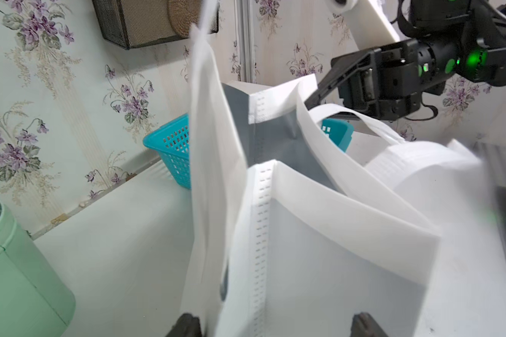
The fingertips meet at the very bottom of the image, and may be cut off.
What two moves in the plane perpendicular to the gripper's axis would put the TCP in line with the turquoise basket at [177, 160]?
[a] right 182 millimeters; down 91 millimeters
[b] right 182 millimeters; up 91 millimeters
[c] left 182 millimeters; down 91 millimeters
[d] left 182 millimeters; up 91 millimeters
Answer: c
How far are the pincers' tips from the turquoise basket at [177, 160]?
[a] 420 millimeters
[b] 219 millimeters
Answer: a
